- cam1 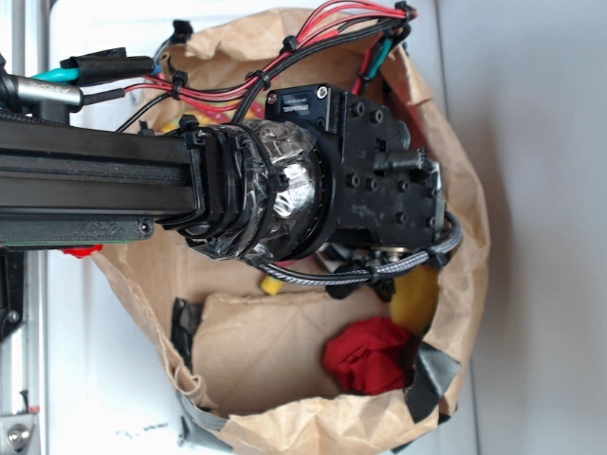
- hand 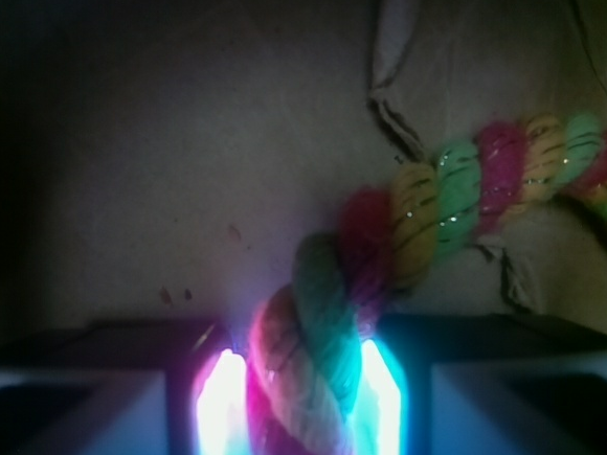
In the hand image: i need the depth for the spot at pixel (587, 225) 0.081m
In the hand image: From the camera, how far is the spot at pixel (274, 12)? 0.065m
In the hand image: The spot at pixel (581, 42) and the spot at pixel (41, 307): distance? 0.130m
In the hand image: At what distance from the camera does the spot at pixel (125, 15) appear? 0.059m
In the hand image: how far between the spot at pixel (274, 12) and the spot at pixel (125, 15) 0.028m
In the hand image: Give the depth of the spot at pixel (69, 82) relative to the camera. 0.059m
